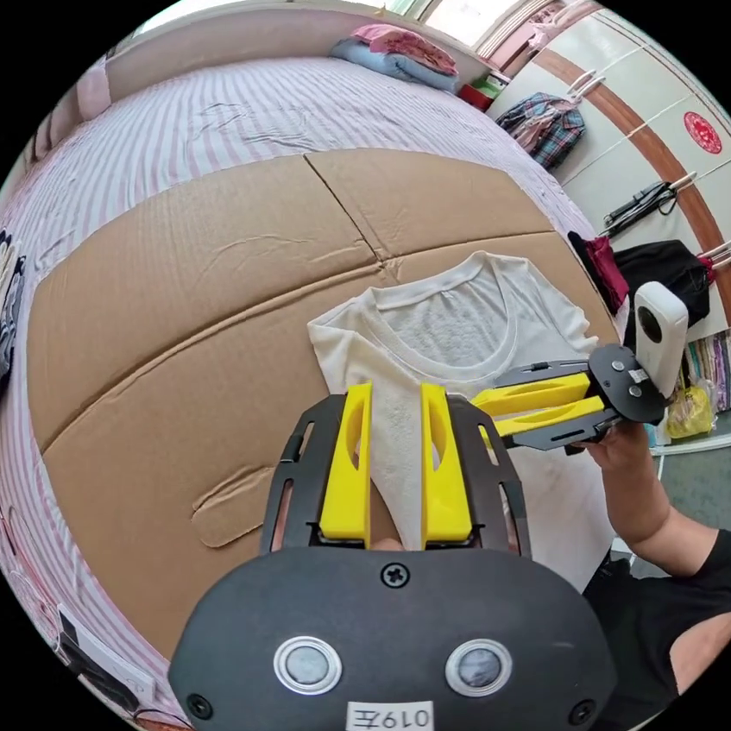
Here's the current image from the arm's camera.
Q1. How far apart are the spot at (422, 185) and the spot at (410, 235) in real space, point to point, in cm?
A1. around 19.3 cm

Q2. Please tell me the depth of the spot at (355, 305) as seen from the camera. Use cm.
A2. around 30.2 cm

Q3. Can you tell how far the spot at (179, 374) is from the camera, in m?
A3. around 0.242 m

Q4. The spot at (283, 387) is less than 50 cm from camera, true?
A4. yes

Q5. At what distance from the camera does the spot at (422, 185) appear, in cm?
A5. around 46.4 cm

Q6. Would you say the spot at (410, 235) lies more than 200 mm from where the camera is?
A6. yes

